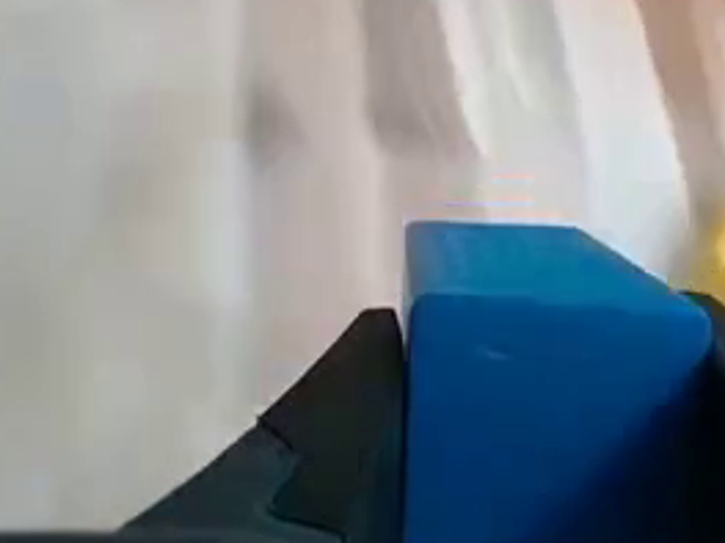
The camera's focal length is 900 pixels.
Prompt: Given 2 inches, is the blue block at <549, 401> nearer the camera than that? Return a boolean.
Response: False

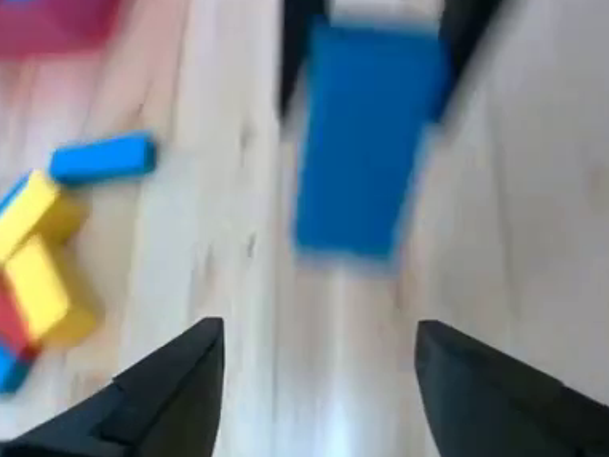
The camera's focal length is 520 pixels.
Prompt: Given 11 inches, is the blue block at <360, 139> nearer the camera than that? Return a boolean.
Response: True

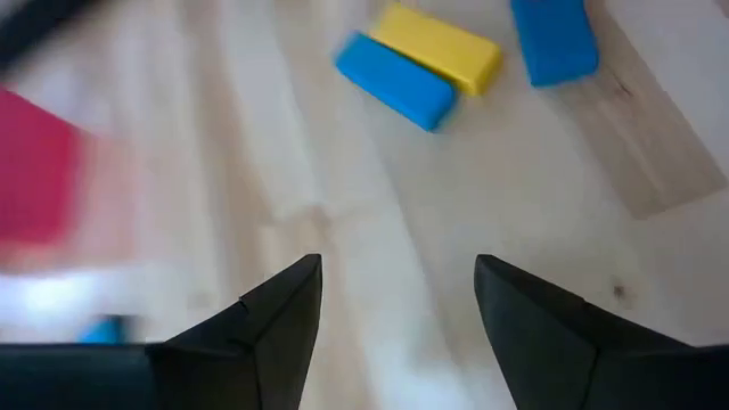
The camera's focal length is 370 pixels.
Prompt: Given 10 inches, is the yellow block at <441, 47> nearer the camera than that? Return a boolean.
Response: True

